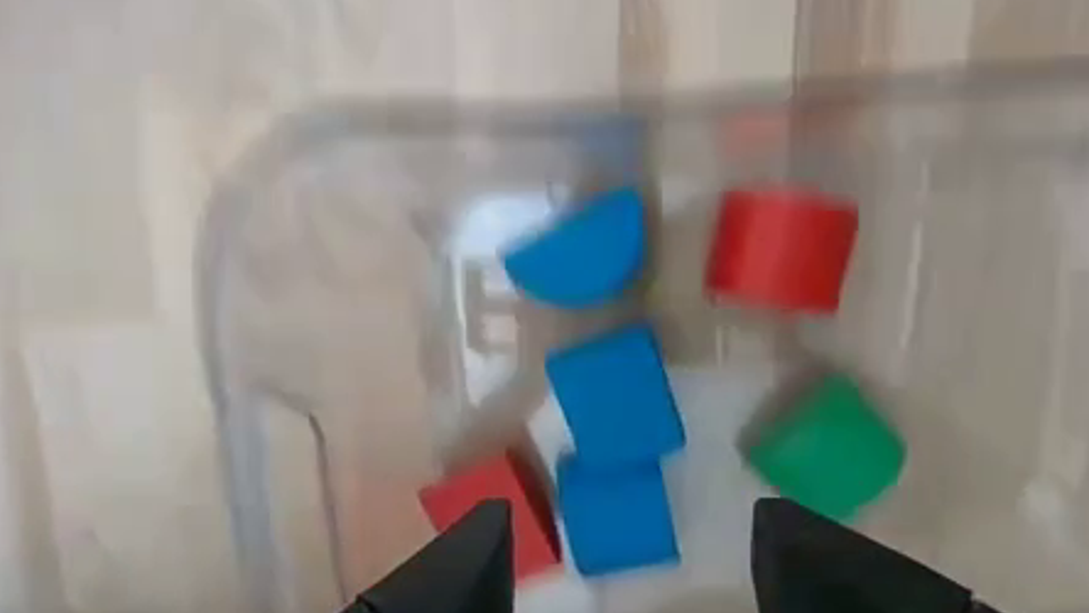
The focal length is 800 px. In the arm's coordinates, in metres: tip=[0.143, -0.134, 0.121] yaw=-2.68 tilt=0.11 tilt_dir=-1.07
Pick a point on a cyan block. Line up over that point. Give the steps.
Cyan block: at (607, 373)
Spot straight below the gripper: (592, 384)
Error right in the picture ≈ 0.004 m
Error up in the picture ≈ 0.003 m
Picture right, in the arm's axes = (cos(yaw), sin(yaw)) = (cos(-2.68), sin(-2.68)) = (-0.895, -0.445)
Picture up, in the arm's axes = (-sin(yaw), cos(yaw)) = (0.445, -0.895)
Move = error right × picture right + error up × picture up = 0.004 × (-0.895, -0.445) + 0.003 × (0.445, -0.895) = (-0.002, -0.004) m
Target = tip + move = (0.143, -0.134) + (-0.002, -0.004) = (0.141, -0.138) m
Length of the move = √((-0.002)² + (-0.004)²) = 0.004 m
Lined up already (within 0.02 m)? 0.004 < 0.02, so yes
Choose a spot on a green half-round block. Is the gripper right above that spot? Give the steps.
Green half-round block: at (825, 454)
Spot straight below the gripper: (592, 384)
Error right in the picture ≈ 0.064 m
Error up in the picture ≈ -0.020 m
Picture right, in the arm's axes = (cos(yaw), sin(yaw)) = (cos(-2.68), sin(-2.68)) = (-0.895, -0.445)
Picture up, in the arm's axes = (-sin(yaw), cos(yaw)) = (0.445, -0.895)
Move = error right × picture right + error up × picture up = 0.064 × (-0.895, -0.445) + (-0.020) × (0.445, -0.895) = (-0.066, -0.011) m
Target = tip + move = (0.143, -0.134) + (-0.066, -0.011) = (0.077, -0.145) m
Length of the move = √((-0.066)² + (-0.011)²) = 0.067 m
Lined up (within 0.02 m)? 0.067 ≥ 0.02, so no
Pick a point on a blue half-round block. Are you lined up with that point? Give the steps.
Blue half-round block: at (575, 263)
Spot straight below the gripper: (592, 384)
Error right in the picture ≈ -0.005 m
Error up in the picture ≈ 0.031 m
Picture right, in the arm's axes = (cos(yaw), sin(yaw)) = (cos(-2.68), sin(-2.68)) = (-0.895, -0.445)
Picture up, in the arm's axes = (-sin(yaw), cos(yaw)) = (0.445, -0.895)
Move = error right × picture right + error up × picture up = -0.005 × (-0.895, -0.445) + 0.031 × (0.445, -0.895) = (0.018, -0.026) m
Target = tip + move = (0.143, -0.134) + (0.018, -0.026) = (0.161, -0.160) m
Length of the move = √(0.018² + (-0.026)²) = 0.032 m
Lined up (within 0.02 m)? 0.032 ≥ 0.02, so no
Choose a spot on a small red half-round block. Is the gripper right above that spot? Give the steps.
Small red half-round block: at (499, 479)
Spot straight below the gripper: (592, 384)
Error right in the picture ≈ -0.026 m
Error up in the picture ≈ -0.027 m
Picture right, in the arm's axes = (cos(yaw), sin(yaw)) = (cos(-2.68), sin(-2.68)) = (-0.895, -0.445)
Picture up, in the arm's axes = (-sin(yaw), cos(yaw)) = (0.445, -0.895)
Move = error right × picture right + error up × picture up = -0.026 × (-0.895, -0.445) + (-0.027) × (0.445, -0.895) = (0.011, 0.036) m
Target = tip + move = (0.143, -0.134) + (0.011, 0.036) = (0.154, -0.098) m
Length of the move = √(0.011² + 0.036²) = 0.038 m
Lined up (within 0.02 m)? 0.038 ≥ 0.02, so no
